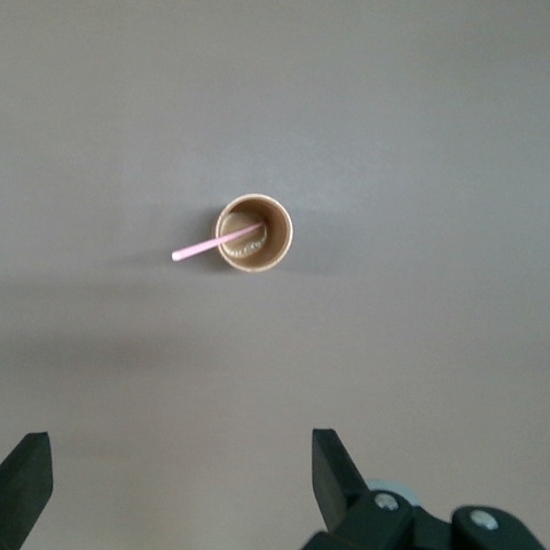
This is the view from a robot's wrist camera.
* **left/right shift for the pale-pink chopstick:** 15 millimetres right.
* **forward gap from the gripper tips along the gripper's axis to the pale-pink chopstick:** 302 millimetres.
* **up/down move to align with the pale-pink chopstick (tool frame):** 59 millimetres up.
